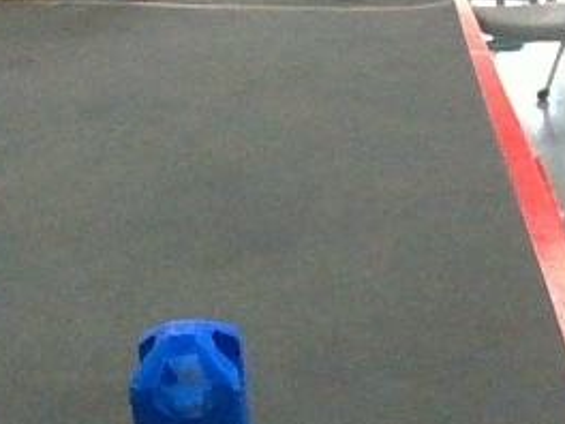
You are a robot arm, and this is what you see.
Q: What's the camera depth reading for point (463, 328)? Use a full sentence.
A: The camera's distance to point (463, 328) comes out to 54.6cm.
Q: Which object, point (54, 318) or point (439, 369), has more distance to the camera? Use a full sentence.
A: Between point (54, 318) and point (439, 369), the one lying at greater depth is point (54, 318).
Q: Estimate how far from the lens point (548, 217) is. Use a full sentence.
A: The camera is separated from point (548, 217) by 70.4cm.
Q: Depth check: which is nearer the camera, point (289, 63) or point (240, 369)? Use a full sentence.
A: Point (289, 63) and point (240, 369) differ in depth, and the closer of them is point (240, 369).
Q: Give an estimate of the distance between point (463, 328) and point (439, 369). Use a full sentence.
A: In the real scene, point (463, 328) and point (439, 369) are separated by 5.3cm, point to point.
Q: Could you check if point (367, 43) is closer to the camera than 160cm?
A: Yes
